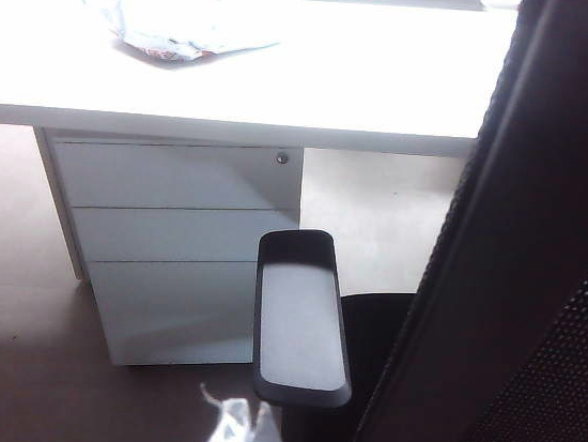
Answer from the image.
Q: What's the 3D distance the drawer cabinet near (x=182, y=242) to the spot at pixel (x=114, y=366)? Measure in cm. Number only.
A: 50.1
Q: ok so the spot at pixel (x=244, y=117) and the drawer cabinet near (x=182, y=242), which one is further away from the camera in this shot
A: drawer cabinet near (x=182, y=242)
Q: Which is at a greater distance from the camera, the spot at pixel (x=114, y=366) or the spot at pixel (x=377, y=216)?
A: spot at pixel (x=377, y=216)
Q: How far does the spot at pixel (x=178, y=195) lie from the point of view of this shot? Measure in cm. Number only.
A: 90.2
